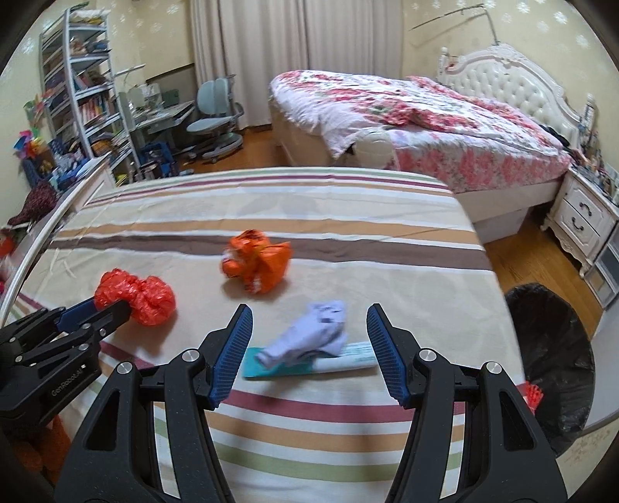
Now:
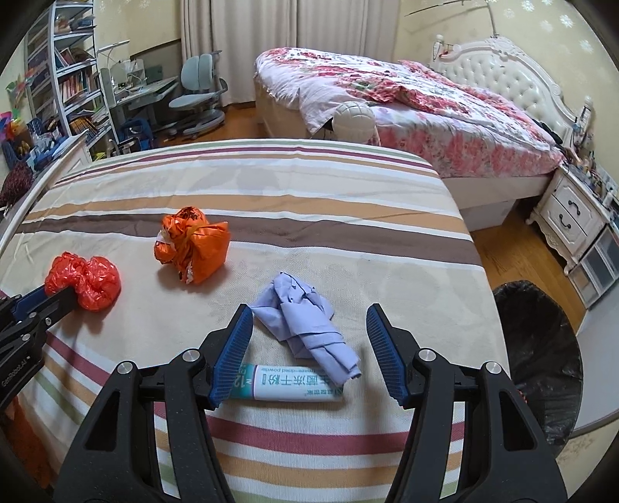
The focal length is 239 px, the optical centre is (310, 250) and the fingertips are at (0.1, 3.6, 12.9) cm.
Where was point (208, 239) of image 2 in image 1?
[275, 256]
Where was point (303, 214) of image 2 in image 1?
[344, 235]
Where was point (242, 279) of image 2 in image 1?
[301, 288]
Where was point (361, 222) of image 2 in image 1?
[391, 239]
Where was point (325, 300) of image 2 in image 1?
[367, 303]
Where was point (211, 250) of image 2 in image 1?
[277, 265]
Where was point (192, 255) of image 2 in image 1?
[258, 270]
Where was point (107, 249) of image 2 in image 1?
[163, 266]
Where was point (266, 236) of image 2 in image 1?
[316, 254]
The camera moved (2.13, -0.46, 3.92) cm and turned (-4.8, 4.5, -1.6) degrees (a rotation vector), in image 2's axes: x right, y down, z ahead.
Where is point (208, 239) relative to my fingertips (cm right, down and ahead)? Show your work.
Same point in image 1: (275, 256)
Lens distortion: too large to triangulate
Depth ≈ 13.6 cm
Right of the camera ≈ -6.2 cm
Down from the camera ≈ -0.6 cm
From the fingertips = (right, down, depth) − fingertips = (-6.2, -0.6, 13.6) − (0.1, 3.6, 12.9) = (-6.3, -4.2, 0.7) cm
Between the fingers? no
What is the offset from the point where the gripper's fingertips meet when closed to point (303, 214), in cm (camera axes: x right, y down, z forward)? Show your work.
Same point in image 1: (344, 235)
Lens distortion: small
Corrected for the turn = (344, 235) rotated by (4.8, -4.5, 1.6) degrees = (326, 216)
Disparity in x = 326 − 303 = 23 px
Pixels from centre = 326 − 310 = 16 px
Depth = (focal length × move right − pixels from centre × move ahead) / disparity = (239 × 2.13 − 16 × 3.92) / 23 = (509.07 − 62.72) / 23 = 446.35 / 23 = 19.4 cm
Right of the camera = (x − centre x) × depth / focal length = (303 − 310) × 19.4 / 239 = -0.6 cm
Down from the camera = (y − centre y) × depth / focal length = (214 − 250) × 19.4 / 239 = -2.9 cm
From the fingertips = (right, down, depth) − fingertips = (-0.6, -2.9, 19.4) − (0.1, 3.6, 12.9) = (-0.7, -6.5, 6.5) cm
Between the fingers? no
